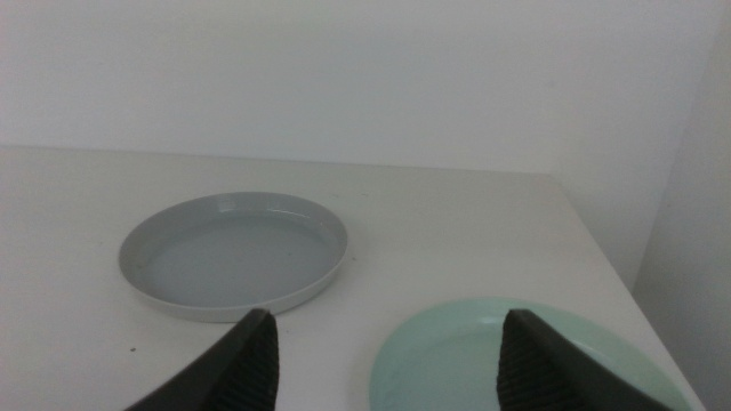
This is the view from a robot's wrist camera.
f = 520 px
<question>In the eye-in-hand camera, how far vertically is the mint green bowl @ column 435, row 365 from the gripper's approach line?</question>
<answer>14.6 cm down.</answer>
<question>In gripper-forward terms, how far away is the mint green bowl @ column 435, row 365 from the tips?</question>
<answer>18.2 cm.</answer>
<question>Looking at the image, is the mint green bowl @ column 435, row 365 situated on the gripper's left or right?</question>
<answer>Right.</answer>
